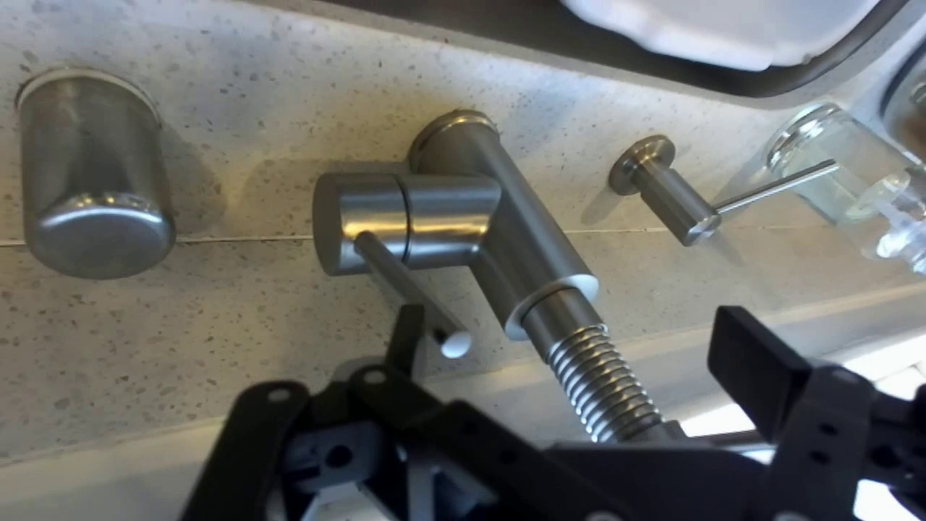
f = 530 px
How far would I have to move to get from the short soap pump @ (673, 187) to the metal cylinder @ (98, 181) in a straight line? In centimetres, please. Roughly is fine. 32cm
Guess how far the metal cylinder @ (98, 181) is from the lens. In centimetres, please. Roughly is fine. 17cm
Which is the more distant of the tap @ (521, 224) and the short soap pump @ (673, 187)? the short soap pump
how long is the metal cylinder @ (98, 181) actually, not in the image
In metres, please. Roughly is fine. 0.08m
